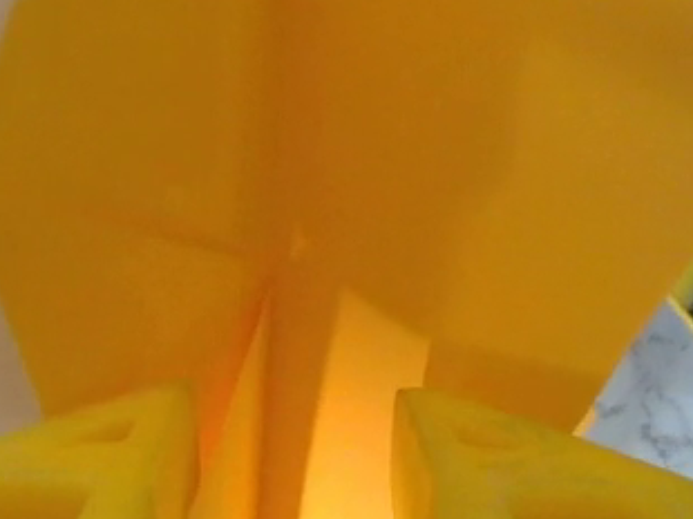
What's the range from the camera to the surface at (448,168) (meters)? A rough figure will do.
~0.10 meters.
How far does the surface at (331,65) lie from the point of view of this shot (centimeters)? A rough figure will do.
~10 centimeters.
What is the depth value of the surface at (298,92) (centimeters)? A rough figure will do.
~10 centimeters.
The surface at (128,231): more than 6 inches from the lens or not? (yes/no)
No.
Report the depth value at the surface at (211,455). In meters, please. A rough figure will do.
~0.11 meters.
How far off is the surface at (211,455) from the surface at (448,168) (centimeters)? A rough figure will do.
~4 centimeters.
